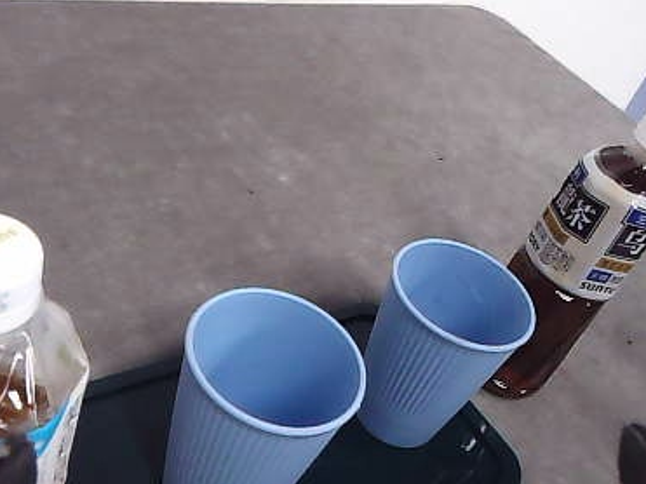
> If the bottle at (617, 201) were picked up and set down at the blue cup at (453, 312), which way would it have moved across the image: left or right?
Left
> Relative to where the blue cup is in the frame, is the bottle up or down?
Up
